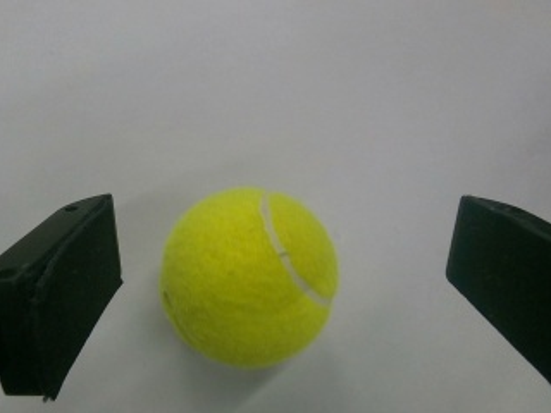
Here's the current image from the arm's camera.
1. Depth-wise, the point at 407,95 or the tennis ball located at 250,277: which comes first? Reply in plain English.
The nearer to the camera, of the point at 407,95 and the tennis ball located at 250,277, is the tennis ball located at 250,277.
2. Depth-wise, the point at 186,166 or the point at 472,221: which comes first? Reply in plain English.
The nearer to the camera, of the point at 186,166 and the point at 472,221, is the point at 472,221.
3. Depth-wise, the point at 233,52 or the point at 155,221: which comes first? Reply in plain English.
The nearer to the camera, of the point at 233,52 and the point at 155,221, is the point at 155,221.
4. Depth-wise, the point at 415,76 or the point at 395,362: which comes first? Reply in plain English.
The nearer to the camera, of the point at 415,76 and the point at 395,362, is the point at 395,362.
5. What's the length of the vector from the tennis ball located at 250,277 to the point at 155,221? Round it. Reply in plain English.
Between the tennis ball located at 250,277 and the point at 155,221, the distance is 3 inches.
